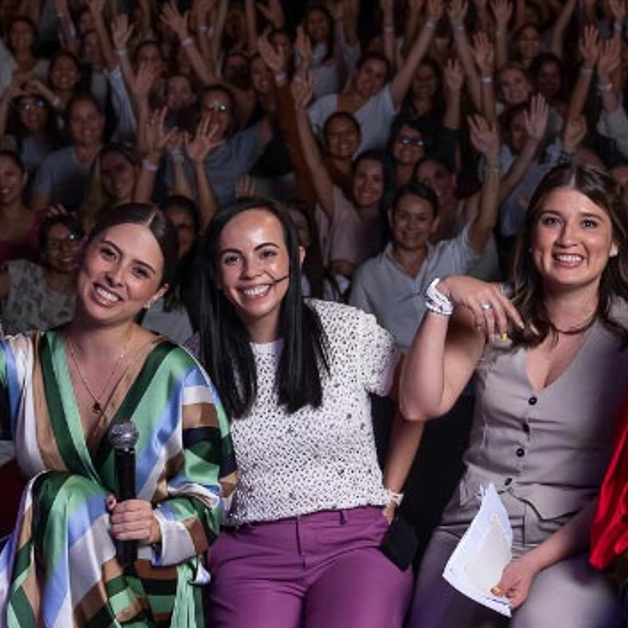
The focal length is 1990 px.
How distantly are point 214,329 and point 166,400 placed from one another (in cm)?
28

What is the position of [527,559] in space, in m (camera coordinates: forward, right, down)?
(3.97, 0.43, 0.49)

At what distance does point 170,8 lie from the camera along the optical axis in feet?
26.4

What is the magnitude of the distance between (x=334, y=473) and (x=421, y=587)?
0.30 meters

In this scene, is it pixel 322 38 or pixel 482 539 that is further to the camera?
pixel 322 38

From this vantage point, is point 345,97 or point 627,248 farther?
point 345,97

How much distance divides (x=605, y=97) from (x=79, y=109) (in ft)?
6.57

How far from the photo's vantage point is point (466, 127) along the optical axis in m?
8.04

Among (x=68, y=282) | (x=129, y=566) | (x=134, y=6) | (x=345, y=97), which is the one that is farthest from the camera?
(x=134, y=6)

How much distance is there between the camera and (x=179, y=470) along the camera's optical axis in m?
3.84

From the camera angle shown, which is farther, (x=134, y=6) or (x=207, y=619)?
(x=134, y=6)

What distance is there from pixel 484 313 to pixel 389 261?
2.57 m

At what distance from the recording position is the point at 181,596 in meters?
3.94

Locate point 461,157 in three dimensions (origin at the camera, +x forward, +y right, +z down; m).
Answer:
(7.80, 0.58, -0.61)

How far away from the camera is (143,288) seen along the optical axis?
12.6 feet

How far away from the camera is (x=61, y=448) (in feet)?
12.7

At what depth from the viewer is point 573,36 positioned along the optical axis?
9.55 m

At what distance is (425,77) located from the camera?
8259 mm

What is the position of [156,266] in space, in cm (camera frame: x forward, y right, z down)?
(385, -30, -9)

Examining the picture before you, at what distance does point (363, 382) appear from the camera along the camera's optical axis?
162 inches

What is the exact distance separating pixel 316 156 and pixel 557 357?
3241 millimetres

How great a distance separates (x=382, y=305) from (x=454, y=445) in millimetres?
1049

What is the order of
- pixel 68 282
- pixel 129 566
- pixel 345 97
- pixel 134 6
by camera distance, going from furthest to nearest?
pixel 134 6, pixel 345 97, pixel 68 282, pixel 129 566
